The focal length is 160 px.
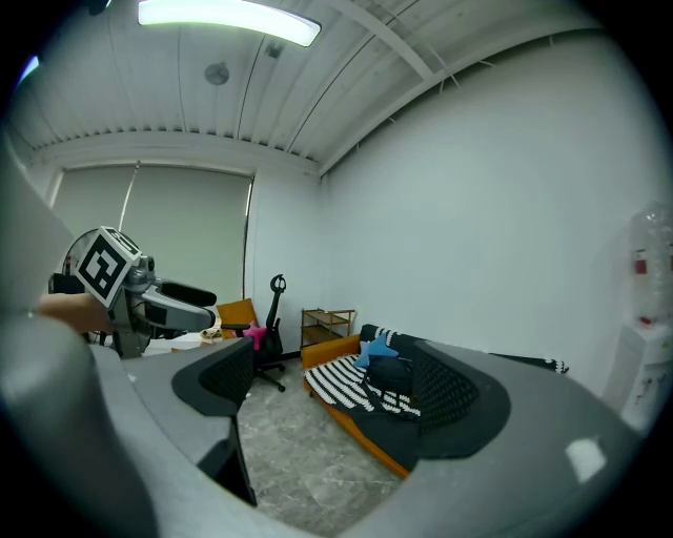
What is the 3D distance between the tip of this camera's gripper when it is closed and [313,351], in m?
1.252

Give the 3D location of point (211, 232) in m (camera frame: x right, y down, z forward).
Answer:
(-1.492, -0.401, 1.613)

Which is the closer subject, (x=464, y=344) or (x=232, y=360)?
(x=232, y=360)

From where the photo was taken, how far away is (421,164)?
107.9 cm

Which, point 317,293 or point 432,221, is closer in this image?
point 432,221

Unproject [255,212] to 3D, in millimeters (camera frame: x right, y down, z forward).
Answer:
(-1004, -663, 1802)

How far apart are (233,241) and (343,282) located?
144.2cm

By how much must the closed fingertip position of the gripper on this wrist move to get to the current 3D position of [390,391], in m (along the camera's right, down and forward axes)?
(0.353, 0.737, 0.707)

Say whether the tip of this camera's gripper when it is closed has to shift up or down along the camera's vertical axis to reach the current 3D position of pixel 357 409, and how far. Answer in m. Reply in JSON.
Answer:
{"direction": "down", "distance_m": 0.739}

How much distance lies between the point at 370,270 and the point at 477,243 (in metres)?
0.941

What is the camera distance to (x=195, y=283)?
1.481 m

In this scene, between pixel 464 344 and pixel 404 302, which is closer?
pixel 464 344

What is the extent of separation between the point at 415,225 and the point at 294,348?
197.6 centimetres

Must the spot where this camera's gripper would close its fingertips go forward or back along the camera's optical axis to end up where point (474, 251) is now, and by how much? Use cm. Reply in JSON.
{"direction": "forward", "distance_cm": 68.1}

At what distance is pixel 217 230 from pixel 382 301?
2.027m

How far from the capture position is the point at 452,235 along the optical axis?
0.908 m

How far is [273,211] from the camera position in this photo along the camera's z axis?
75.76 inches

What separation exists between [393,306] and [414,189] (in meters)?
0.990

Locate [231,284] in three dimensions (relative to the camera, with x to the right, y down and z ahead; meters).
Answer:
(-1.252, 0.222, 1.714)

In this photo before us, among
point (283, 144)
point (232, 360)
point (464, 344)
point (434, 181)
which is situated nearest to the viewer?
point (232, 360)

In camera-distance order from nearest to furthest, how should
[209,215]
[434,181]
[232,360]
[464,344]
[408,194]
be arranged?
[232,360] < [464,344] < [434,181] < [408,194] < [209,215]

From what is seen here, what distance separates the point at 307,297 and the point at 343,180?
1.647 metres

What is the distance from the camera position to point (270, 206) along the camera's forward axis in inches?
75.05

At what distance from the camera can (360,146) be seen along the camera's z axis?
170.1cm

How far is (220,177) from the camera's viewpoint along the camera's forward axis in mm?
1668

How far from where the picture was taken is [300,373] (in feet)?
5.100

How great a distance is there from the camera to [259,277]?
5.860 feet
